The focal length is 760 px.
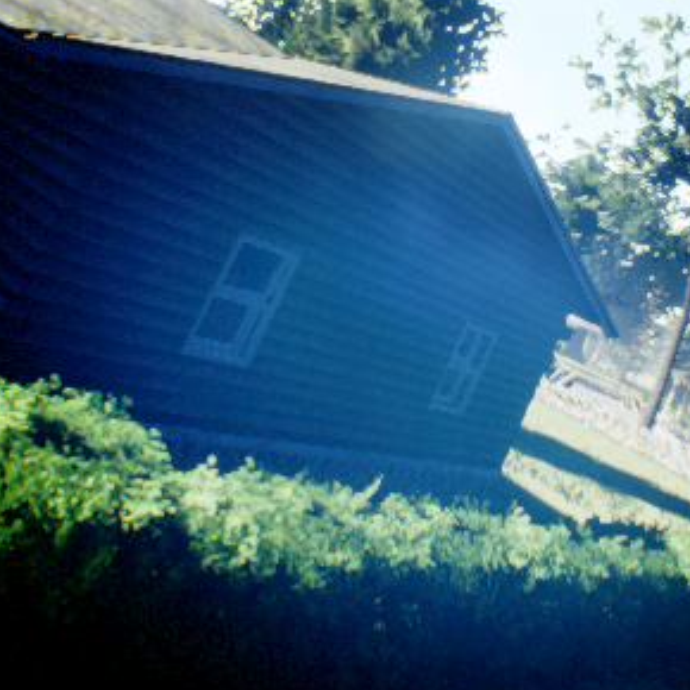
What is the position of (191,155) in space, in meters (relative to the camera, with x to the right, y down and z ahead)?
(-1.71, -2.15, 8.77)

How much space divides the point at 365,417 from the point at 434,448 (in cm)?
209

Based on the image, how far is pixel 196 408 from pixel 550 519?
15.8ft

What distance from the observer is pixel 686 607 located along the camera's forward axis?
40.1 feet

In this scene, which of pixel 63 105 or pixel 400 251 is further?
pixel 400 251

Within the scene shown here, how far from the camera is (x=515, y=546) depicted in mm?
9237

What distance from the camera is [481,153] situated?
11.7m

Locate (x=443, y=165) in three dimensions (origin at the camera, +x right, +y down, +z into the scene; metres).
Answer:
(1.48, -2.72, 11.31)

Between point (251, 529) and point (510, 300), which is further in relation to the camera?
point (510, 300)

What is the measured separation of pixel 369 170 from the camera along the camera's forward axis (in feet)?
34.3

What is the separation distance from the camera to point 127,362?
9.43 meters

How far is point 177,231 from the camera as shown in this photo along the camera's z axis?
9.08 metres

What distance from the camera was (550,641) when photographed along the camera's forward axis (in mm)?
9872

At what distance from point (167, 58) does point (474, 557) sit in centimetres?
593

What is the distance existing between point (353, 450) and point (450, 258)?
333 centimetres

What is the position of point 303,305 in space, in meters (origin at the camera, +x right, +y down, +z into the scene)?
(-0.53, -0.57, 10.72)

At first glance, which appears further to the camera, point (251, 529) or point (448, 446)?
point (448, 446)

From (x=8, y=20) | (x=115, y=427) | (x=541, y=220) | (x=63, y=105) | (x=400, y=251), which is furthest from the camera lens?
(x=541, y=220)

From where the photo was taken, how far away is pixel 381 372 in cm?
1229

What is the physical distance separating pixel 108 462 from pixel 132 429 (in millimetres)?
486

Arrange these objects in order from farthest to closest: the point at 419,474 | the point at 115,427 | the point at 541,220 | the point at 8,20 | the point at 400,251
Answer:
the point at 419,474 → the point at 541,220 → the point at 400,251 → the point at 8,20 → the point at 115,427

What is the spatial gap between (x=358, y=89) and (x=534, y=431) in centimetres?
2410

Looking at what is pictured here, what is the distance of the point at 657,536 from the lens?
11947 mm
